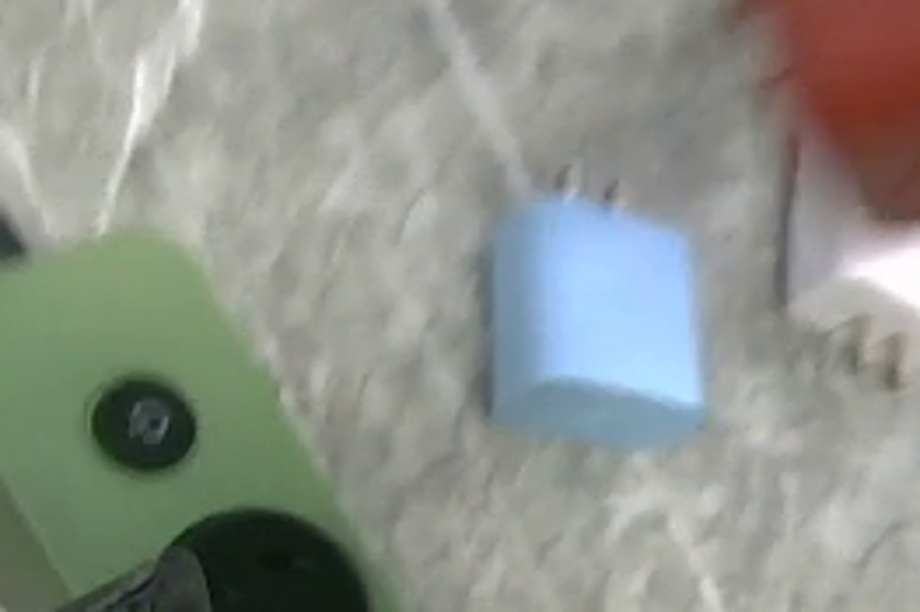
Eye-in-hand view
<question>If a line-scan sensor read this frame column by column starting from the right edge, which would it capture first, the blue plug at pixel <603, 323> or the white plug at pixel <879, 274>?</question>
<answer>the white plug</answer>
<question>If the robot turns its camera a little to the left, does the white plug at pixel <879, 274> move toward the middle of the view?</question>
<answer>no</answer>
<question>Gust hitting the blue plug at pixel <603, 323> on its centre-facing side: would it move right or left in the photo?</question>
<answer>right</answer>
